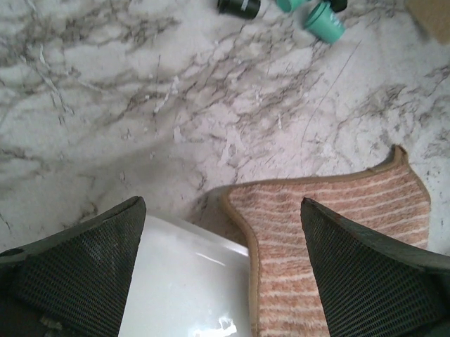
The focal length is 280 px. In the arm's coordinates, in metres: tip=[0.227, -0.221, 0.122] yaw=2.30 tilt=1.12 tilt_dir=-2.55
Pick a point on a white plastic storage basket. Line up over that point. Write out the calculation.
White plastic storage basket: at (190, 246)
Spot straight below the gripper: (184, 215)
Gap right in the picture ≈ 0.005 m
Gap up in the picture ≈ -0.027 m
Picture right, in the arm's axes = (cos(yaw), sin(yaw)) = (cos(2.30), sin(2.30)) = (-0.666, 0.746)
Picture up, in the arm's axes = (-sin(yaw), cos(yaw)) = (-0.746, -0.666)
Move = gap right × picture right + gap up × picture up = 0.005 × (-0.666, 0.746) + (-0.027) × (-0.746, -0.666) = (0.017, 0.022) m
Target = tip + move = (0.227, -0.221) + (0.017, 0.022) = (0.244, -0.199) m
Distance to move = √(0.017² + 0.022²) = 0.028 m
Already lined up (within 0.02 m)? 0.028 ≥ 0.02, so no
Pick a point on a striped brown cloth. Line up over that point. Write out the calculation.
Striped brown cloth: at (338, 203)
Spot straight below the gripper: (184, 215)
Gap right in the picture ≈ 0.164 m
Gap up in the picture ≈ 0.014 m
Picture right, in the arm's axes = (cos(yaw), sin(yaw)) = (cos(2.30), sin(2.30)) = (-0.666, 0.746)
Picture up, in the arm's axes = (-sin(yaw), cos(yaw)) = (-0.746, -0.666)
Move = gap right × picture right + gap up × picture up = 0.164 × (-0.666, 0.746) + 0.014 × (-0.746, -0.666) = (-0.120, 0.113) m
Target = tip + move = (0.227, -0.221) + (-0.120, 0.113) = (0.107, -0.108) m
Distance to move = √((-0.120)² + 0.113²) = 0.165 m
Already lined up (within 0.02 m)? 0.165 ≥ 0.02, so no
